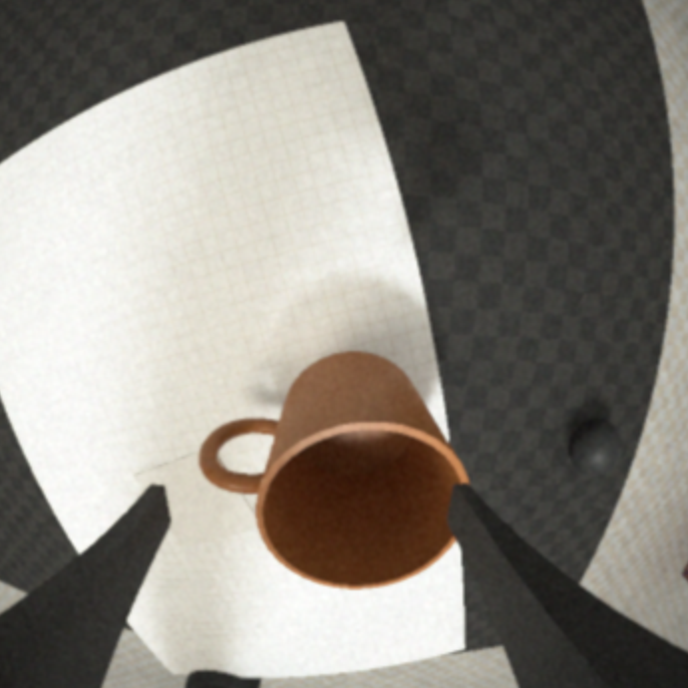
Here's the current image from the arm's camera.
- camera depth of the tile at (198, 503): 26.2 cm
- depth reading for the spot at (655, 515): 145.9 cm
- the mug at (351, 479) depth: 25.4 cm
- camera-to-spot at (320, 256) distance: 22.8 cm
- the spot at (551, 493) camera distance: 27.7 cm
